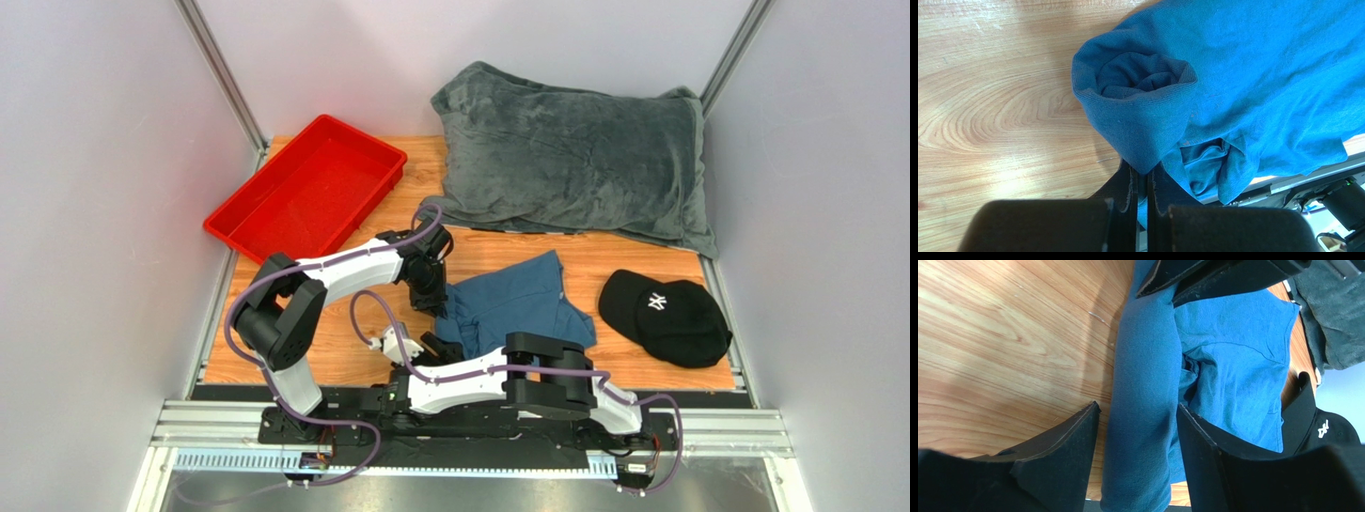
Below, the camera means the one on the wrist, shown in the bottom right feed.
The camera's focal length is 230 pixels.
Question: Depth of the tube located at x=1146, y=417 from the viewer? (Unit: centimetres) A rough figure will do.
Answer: About 14 centimeters.

